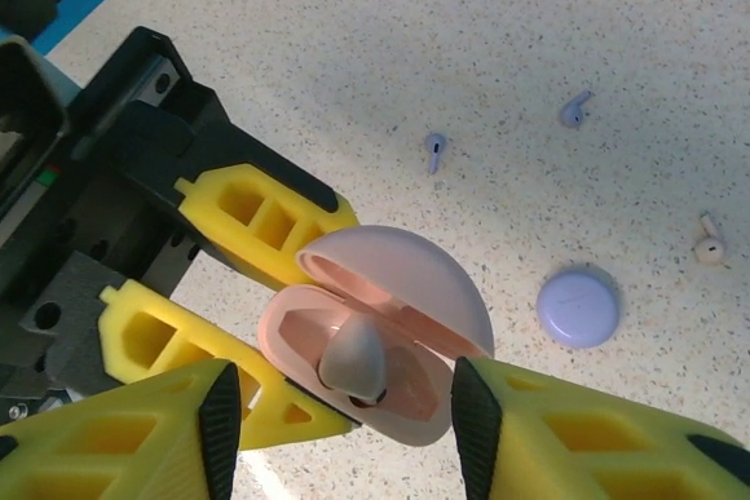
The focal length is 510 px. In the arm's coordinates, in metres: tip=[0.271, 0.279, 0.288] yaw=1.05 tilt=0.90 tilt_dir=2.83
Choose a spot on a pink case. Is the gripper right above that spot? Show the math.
Pink case: pixel (383, 273)
Where the gripper would land: (358, 385)
Error right in the image ~ 0.008 m
Error up in the image ~ 0.021 m
Image right, in the arm's axes = (cos(yaw), sin(yaw)) = (cos(1.05), sin(1.05)) = (0.498, 0.867)
Image up, in the arm's axes = (-sin(yaw), cos(yaw)) = (-0.867, 0.498)
Move = error right * image right + error up * image up = 0.008 * (0.498, 0.867) + 0.021 * (-0.867, 0.498) = (-0.014, 0.017) m
New position = tip + move = (0.271, 0.279) + (-0.014, 0.017) = (0.257, 0.296) m
Distance to move = sqrt((-0.014)**2 + 0.017**2) = 0.022 m
Lined up (within 0.02 m)? 0.022 >= 0.02, so no
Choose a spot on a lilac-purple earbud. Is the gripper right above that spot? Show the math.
Lilac-purple earbud: pixel (570, 113)
Where the gripper would land: (358, 385)
Error right in the image ~ 0.110 m
Error up in the image ~ 0.202 m
Image right, in the arm's axes = (cos(yaw), sin(yaw)) = (cos(1.05), sin(1.05)) = (0.498, 0.867)
Image up, in the arm's axes = (-sin(yaw), cos(yaw)) = (-0.867, 0.498)
Move = error right * image right + error up * image up = 0.110 * (0.498, 0.867) + 0.202 * (-0.867, 0.498) = (-0.120, 0.196) m
New position = tip + move = (0.271, 0.279) + (-0.120, 0.196) = (0.151, 0.475) m
Distance to move = sqrt((-0.120)**2 + 0.196**2) = 0.230 m
Lined up (within 0.02 m)? 0.230 >= 0.02, so no
